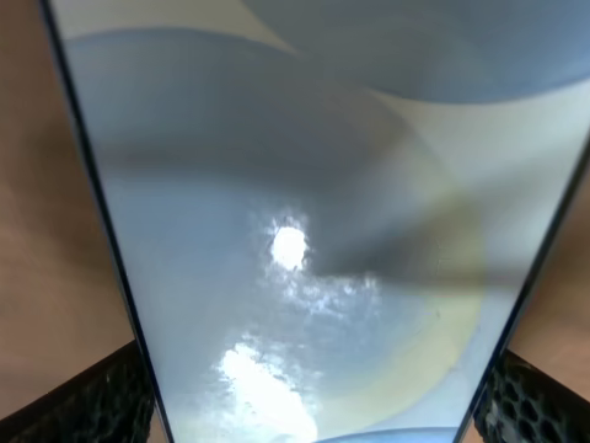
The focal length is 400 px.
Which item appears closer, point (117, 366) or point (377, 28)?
point (377, 28)

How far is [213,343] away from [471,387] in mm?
57

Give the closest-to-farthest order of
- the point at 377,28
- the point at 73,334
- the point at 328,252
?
the point at 377,28 → the point at 328,252 → the point at 73,334

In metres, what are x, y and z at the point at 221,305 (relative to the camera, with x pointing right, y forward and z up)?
(-0.014, 0.078, -0.016)

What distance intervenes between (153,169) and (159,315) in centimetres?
3.1

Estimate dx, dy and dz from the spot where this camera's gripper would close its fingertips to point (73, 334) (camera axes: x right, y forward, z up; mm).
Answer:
(-65, 15, 4)

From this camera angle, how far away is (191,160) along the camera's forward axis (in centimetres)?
6.5

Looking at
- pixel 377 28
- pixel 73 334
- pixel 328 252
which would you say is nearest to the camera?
pixel 377 28

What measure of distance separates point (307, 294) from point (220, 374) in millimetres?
29

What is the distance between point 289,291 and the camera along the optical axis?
0.075 metres

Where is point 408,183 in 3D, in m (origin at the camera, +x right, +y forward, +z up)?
(0.018, 0.063, 0.006)

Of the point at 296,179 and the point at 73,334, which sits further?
the point at 73,334

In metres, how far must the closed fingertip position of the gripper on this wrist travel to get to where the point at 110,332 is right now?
0.056

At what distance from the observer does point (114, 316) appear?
4.08 inches

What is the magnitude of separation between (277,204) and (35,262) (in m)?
0.066

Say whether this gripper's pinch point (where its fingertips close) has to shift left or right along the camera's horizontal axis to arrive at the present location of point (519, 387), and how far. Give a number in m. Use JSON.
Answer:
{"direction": "right", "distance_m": 0.038}

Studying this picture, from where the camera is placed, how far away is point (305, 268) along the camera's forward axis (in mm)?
73

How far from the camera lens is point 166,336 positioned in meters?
0.084

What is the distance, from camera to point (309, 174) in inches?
2.51

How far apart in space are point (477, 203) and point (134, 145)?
56 millimetres

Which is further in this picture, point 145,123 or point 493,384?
point 493,384

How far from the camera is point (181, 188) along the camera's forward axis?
0.222 ft

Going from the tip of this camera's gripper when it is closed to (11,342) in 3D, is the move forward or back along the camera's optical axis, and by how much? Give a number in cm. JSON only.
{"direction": "forward", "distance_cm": 2.2}

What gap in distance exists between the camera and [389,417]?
0.091 meters

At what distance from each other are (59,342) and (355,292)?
88 millimetres

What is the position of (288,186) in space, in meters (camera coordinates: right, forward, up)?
(-0.001, 0.065, 0.006)

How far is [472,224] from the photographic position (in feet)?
0.215
